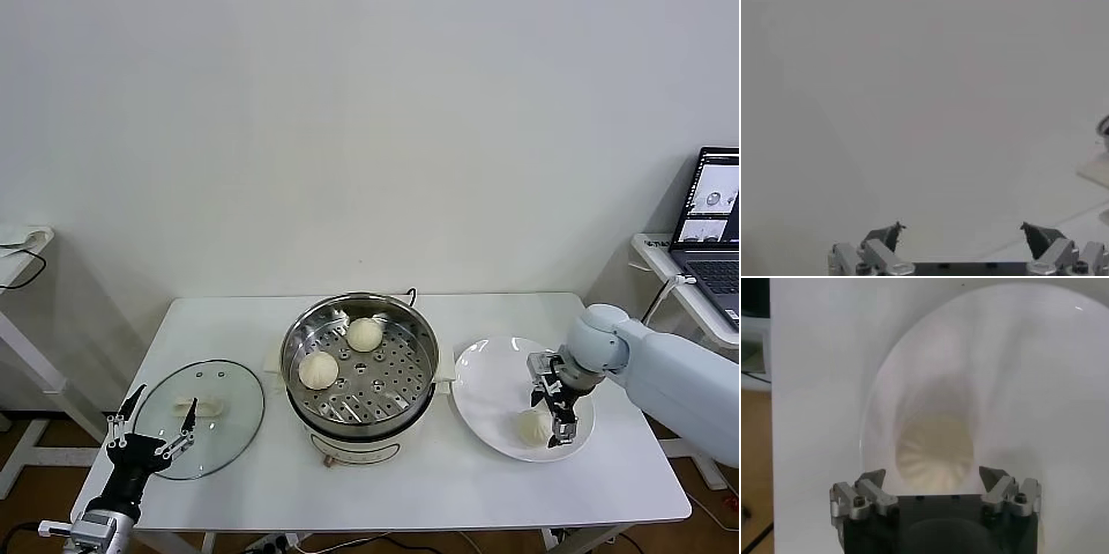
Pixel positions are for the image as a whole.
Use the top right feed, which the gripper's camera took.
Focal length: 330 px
**So how far away from us is the surface at (x=782, y=262) in this picture in inches?**
approximately 26.9 inches

**Checking: how far is the surface at (x=859, y=70) from my camera right now in inches?**
approximately 24.5 inches

**I'd like to know the distance between the surface at (x=782, y=262) and the surface at (x=968, y=244). Measure in inches.**
approximately 15.3 inches

